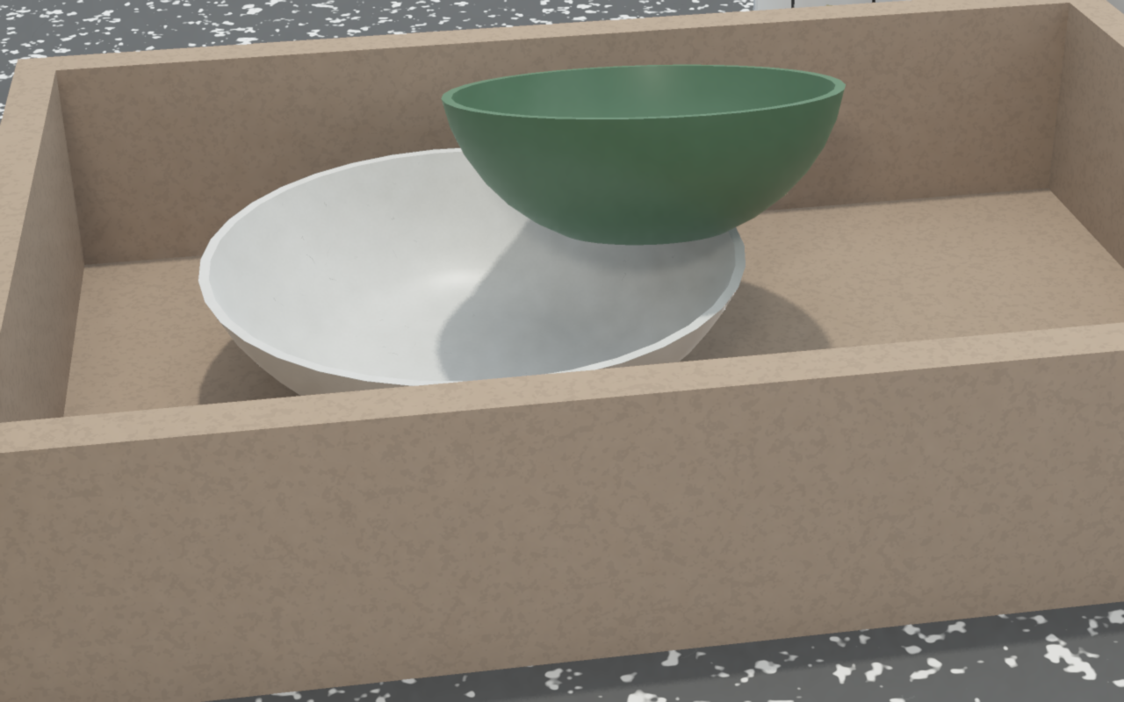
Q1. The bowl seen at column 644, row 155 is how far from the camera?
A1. 20.8 inches

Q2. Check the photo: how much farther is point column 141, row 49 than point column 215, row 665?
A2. 16.3 inches

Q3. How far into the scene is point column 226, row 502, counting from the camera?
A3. 17.5 inches

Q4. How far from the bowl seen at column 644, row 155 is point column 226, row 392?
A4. 6.2 inches

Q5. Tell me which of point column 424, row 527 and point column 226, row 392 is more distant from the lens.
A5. Point column 226, row 392

